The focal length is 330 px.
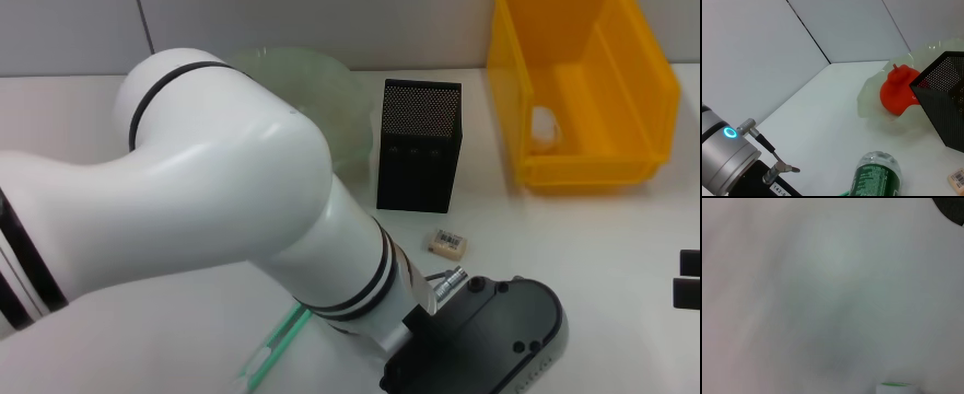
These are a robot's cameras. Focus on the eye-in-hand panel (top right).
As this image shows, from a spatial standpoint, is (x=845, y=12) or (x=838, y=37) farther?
(x=838, y=37)

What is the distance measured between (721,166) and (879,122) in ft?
1.087

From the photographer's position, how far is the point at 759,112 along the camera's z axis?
1.005 meters

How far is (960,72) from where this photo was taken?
1.394 ft

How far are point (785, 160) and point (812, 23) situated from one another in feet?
1.501

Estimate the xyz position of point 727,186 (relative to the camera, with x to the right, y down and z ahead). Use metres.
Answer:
(-0.103, 0.088, 0.336)

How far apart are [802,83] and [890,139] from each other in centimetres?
56.1

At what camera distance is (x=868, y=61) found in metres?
0.897

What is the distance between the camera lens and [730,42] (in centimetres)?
94.9

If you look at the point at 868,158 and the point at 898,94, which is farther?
the point at 898,94

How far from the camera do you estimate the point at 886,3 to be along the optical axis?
0.682m

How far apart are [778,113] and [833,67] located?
0.219 metres

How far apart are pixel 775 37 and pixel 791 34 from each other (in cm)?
5.1

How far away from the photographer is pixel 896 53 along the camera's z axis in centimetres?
77.3

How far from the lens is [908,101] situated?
0.551 metres

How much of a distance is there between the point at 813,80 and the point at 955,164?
0.680m

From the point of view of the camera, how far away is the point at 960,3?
1.774 ft

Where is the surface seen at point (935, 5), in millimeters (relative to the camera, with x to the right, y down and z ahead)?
(184, -166, 585)

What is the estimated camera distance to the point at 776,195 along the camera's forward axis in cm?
33.5

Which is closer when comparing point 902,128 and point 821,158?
point 902,128

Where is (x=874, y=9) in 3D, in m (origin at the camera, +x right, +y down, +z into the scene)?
(0.091, -0.196, 0.723)

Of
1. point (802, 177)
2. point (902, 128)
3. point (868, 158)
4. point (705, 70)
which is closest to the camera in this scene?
point (868, 158)

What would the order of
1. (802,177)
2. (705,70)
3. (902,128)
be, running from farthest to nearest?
(705,70) → (802,177) → (902,128)
